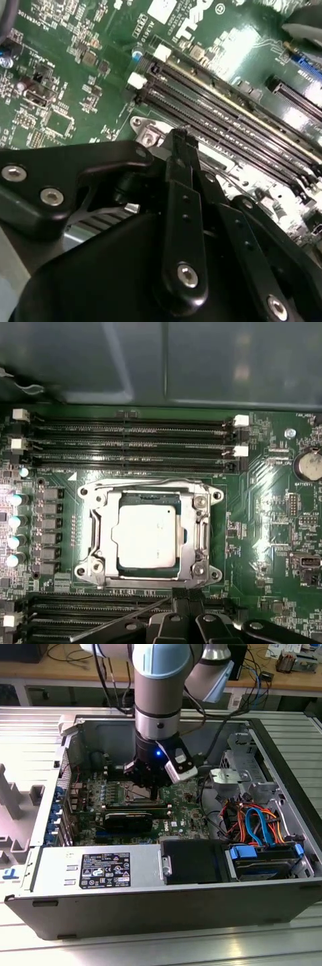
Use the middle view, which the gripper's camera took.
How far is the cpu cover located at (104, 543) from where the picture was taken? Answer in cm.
18 cm

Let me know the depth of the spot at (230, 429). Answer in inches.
7 in

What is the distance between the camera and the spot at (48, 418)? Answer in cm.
19 cm

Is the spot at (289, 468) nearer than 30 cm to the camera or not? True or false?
True

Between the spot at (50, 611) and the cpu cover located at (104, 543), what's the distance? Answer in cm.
6 cm

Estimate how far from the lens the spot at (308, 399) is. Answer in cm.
17 cm

